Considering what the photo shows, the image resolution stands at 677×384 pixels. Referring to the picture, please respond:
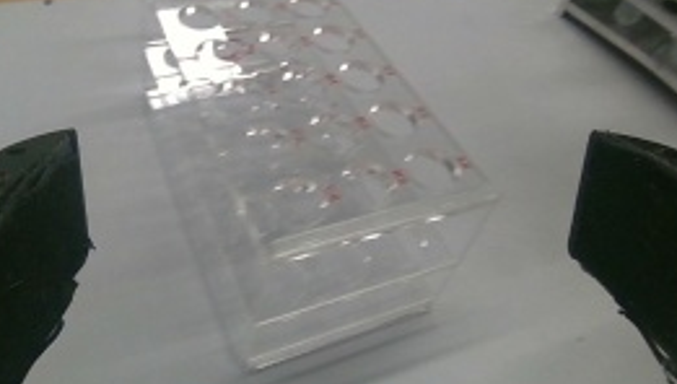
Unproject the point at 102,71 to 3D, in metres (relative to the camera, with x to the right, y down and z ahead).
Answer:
(-0.126, -0.064, 0.283)

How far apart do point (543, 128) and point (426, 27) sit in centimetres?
10.2

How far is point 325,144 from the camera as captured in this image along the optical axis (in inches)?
7.23

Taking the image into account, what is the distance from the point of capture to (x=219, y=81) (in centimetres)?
19.2

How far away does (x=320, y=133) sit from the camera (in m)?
0.19

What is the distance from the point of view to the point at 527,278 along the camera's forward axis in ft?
0.84

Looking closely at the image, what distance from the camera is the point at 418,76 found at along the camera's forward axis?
0.34 metres

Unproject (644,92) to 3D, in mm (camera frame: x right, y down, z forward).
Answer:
(189, -63, 371)

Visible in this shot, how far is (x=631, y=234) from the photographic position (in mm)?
95

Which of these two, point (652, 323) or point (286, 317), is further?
point (286, 317)

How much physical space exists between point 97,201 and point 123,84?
7.8cm

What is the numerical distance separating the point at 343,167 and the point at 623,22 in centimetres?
29.4

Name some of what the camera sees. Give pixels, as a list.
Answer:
- clear plastic rack (309, 159)

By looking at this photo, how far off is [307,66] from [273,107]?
1.11 inches

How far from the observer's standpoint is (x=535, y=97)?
0.34m

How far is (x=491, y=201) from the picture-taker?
182 millimetres

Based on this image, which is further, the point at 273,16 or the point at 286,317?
the point at 273,16

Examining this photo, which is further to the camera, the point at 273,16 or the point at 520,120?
the point at 520,120
